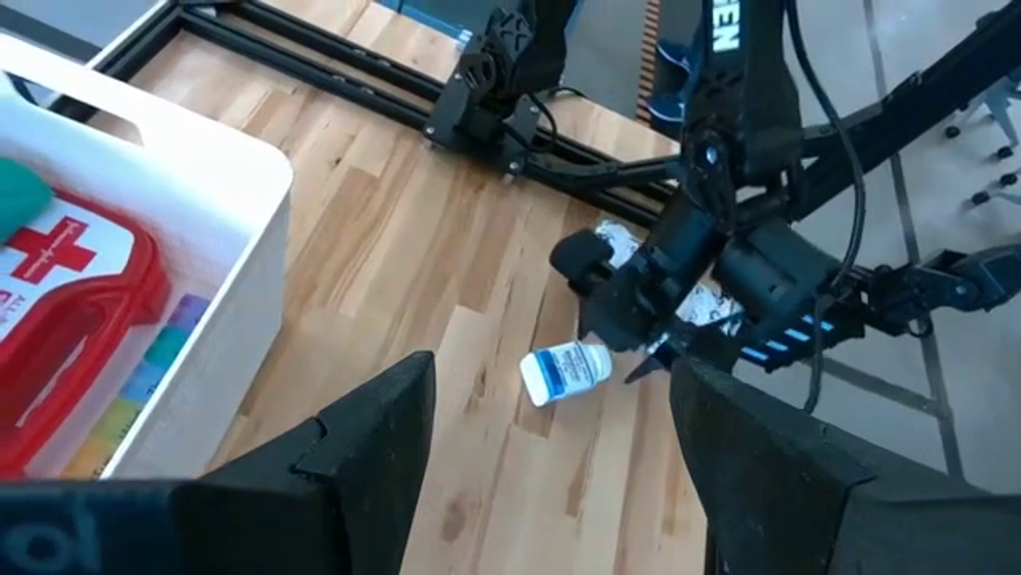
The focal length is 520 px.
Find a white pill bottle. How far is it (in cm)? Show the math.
Pixel: (565, 368)
Opposite edges: (524, 382), (610, 355)
Size in the image = sqrt((610 - 524)^2 + (382 - 355)^2) = 90 px
Real size ≈ 9.1 cm
Distance from the camera = focal length * real size / size in the image = 520 * 9.1 / 90 = 52.6 cm
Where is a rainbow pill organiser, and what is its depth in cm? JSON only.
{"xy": [189, 304], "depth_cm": 44.1}
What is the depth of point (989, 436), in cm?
186.8
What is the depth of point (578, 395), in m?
0.543
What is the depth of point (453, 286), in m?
0.553
